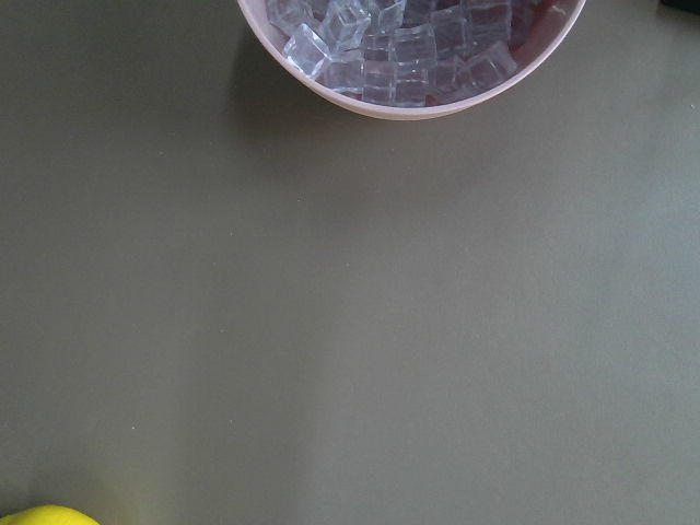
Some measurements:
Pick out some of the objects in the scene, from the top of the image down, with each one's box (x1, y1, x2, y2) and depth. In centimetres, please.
pink bowl: [238, 0, 586, 120], 28.2 cm
clear plastic ice cube: [320, 0, 370, 52], 31.1 cm
clear plastic ice cube: [430, 7, 472, 60], 30.8 cm
clear plastic ice cube: [283, 24, 331, 79], 30.5 cm
clear plastic ice cube: [393, 24, 436, 70], 31.2 cm
clear plastic ice cube: [360, 33, 393, 61], 31.5 cm
clear plastic ice cube: [457, 42, 517, 93], 29.5 cm
clear plastic ice cube: [319, 49, 364, 94], 31.3 cm
clear plastic ice cube: [431, 56, 478, 104], 30.6 cm
clear plastic ice cube: [362, 60, 396, 105], 31.4 cm
clear plastic ice cube: [394, 69, 429, 107], 31.1 cm

